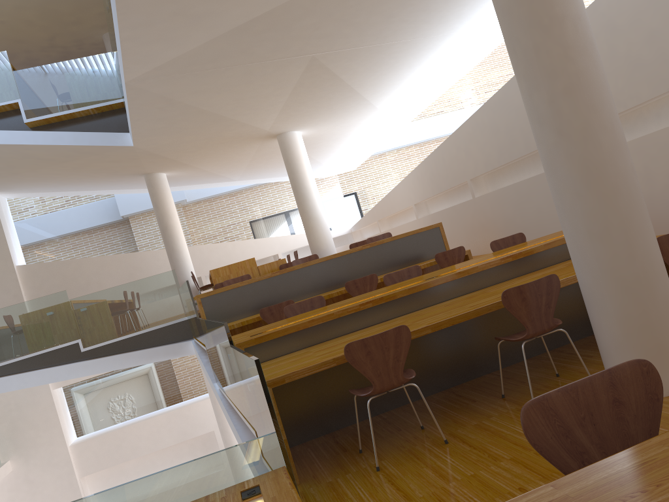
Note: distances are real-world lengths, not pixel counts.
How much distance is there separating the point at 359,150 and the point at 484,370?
8705 mm

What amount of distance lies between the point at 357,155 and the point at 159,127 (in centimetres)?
535

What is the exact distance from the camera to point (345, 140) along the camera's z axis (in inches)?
445

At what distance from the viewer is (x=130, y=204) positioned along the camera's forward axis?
44.5 feet

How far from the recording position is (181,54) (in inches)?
224

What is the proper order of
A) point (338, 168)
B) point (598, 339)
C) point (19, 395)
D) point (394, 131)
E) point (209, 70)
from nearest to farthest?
1. point (598, 339)
2. point (209, 70)
3. point (394, 131)
4. point (19, 395)
5. point (338, 168)

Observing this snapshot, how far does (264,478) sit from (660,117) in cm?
438

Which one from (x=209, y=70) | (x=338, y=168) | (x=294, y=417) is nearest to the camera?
(x=294, y=417)

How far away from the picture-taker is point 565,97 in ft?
9.66

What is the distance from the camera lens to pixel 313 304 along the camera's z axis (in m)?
5.23

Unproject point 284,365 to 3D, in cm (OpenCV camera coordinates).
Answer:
(-31, 71, 359)

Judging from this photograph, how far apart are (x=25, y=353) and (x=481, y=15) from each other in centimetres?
774

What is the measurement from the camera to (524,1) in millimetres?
2979

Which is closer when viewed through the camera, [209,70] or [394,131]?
[209,70]

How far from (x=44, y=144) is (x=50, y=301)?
7.85 ft

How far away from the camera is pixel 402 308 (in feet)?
13.9

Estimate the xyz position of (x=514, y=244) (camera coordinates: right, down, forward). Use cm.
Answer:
(176, -7, 566)

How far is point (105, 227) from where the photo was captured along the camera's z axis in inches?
527

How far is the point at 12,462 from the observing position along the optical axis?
1229 centimetres

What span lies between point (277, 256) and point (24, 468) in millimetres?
7123

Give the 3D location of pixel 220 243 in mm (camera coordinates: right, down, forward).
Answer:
(-2692, -177, 13682)

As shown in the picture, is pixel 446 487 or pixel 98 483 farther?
pixel 98 483

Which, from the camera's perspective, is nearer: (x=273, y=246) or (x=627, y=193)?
(x=627, y=193)
